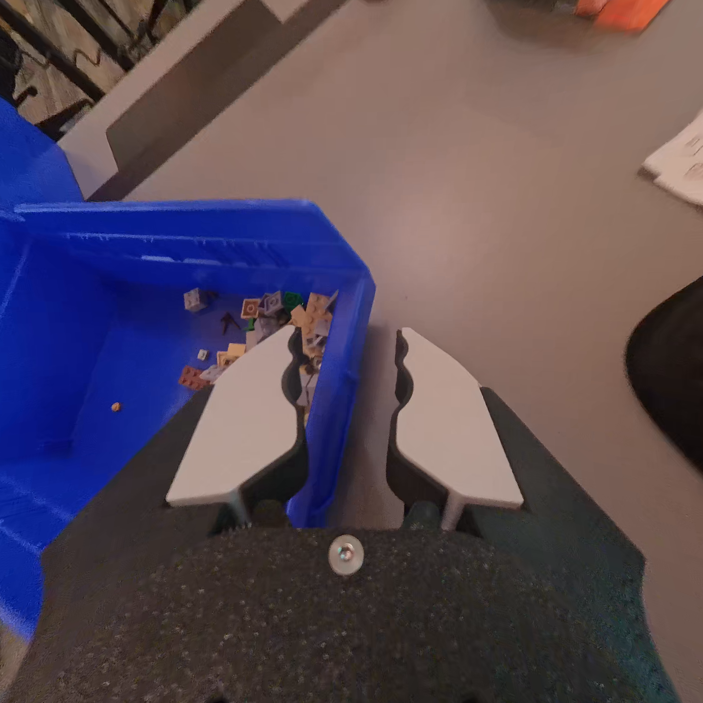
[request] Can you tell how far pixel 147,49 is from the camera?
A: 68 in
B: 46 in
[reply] A
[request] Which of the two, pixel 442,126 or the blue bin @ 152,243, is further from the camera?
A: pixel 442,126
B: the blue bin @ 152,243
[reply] A
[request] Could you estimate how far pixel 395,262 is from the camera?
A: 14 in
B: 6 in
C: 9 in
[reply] C
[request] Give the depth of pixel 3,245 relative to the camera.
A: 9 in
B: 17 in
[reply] A
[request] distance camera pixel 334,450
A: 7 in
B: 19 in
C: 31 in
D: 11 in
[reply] A
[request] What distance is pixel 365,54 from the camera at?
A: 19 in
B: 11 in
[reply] B
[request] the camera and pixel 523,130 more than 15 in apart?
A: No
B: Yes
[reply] A
